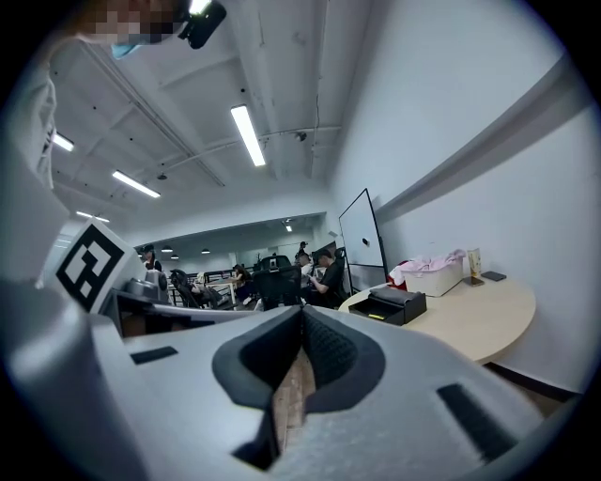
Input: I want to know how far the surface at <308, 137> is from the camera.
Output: 2.33m.
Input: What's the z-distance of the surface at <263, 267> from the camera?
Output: 1.44m.
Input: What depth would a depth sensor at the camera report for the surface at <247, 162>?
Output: 3.02m.
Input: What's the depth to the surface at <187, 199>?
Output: 3.51m.
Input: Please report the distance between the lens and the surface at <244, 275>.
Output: 3.63m.
